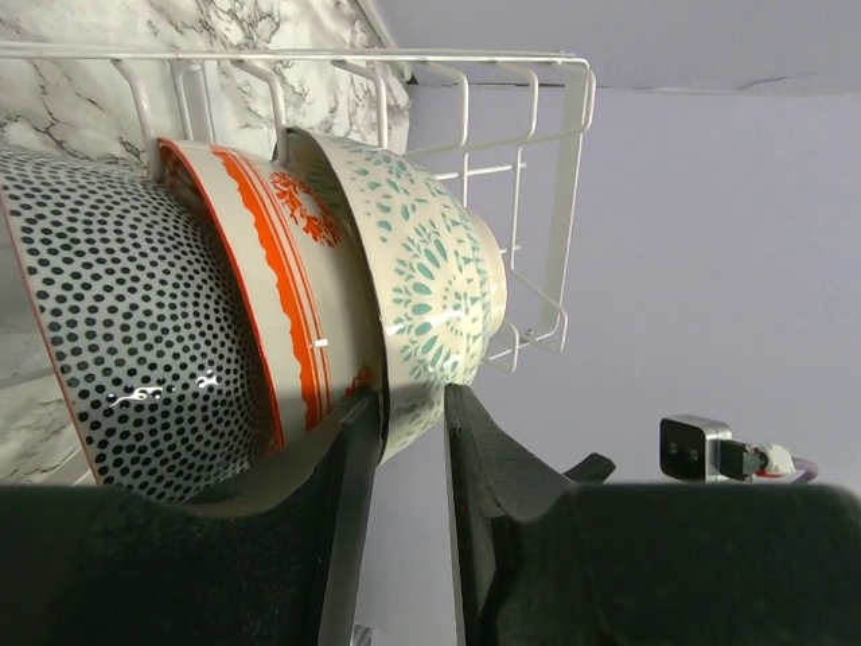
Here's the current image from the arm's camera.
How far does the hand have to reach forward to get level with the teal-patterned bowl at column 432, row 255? Roughly 0.025 meters ahead of the tips.
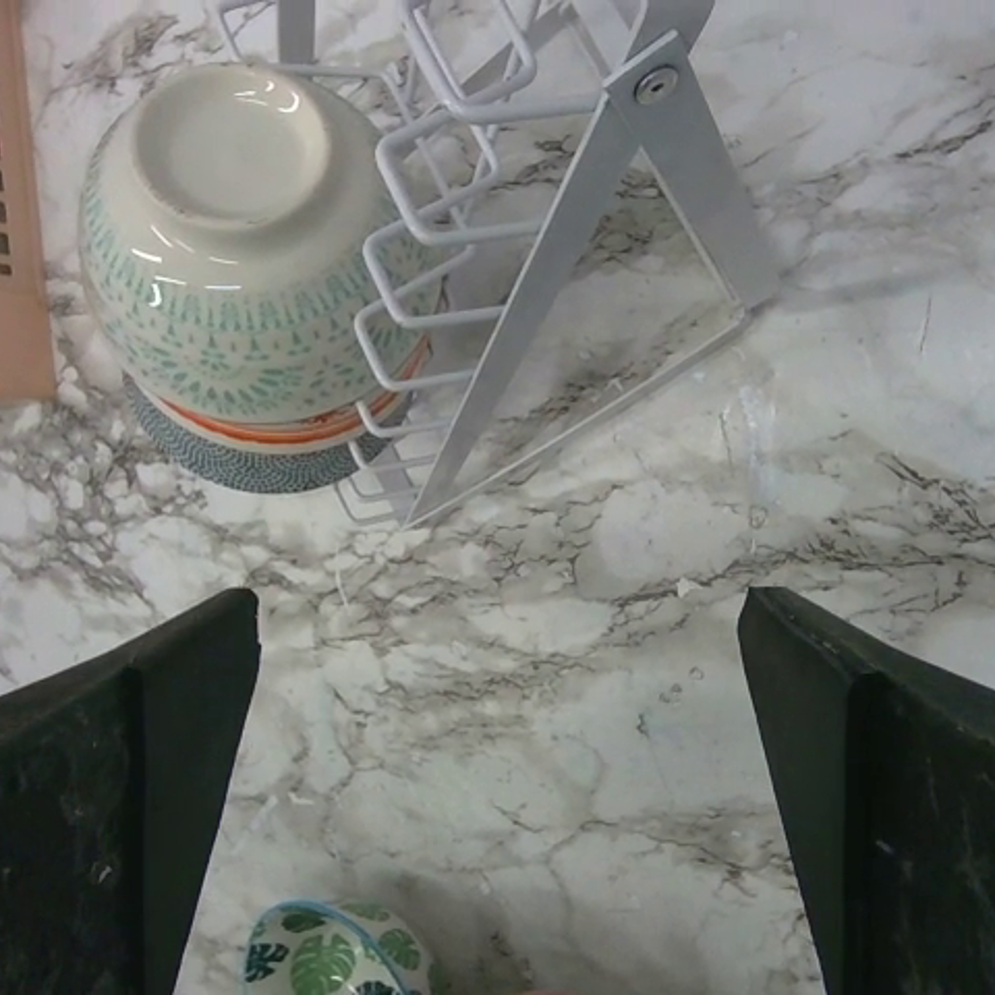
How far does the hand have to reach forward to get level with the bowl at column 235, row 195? Roughly 0.121 meters ahead of the tips.
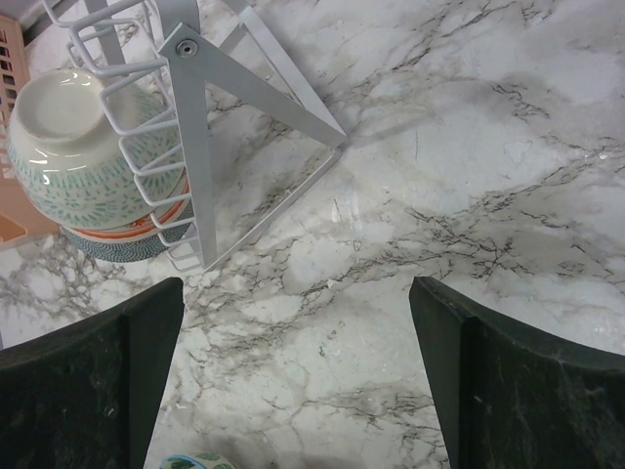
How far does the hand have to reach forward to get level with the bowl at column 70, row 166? Roughly 0.096 meters ahead of the tips.
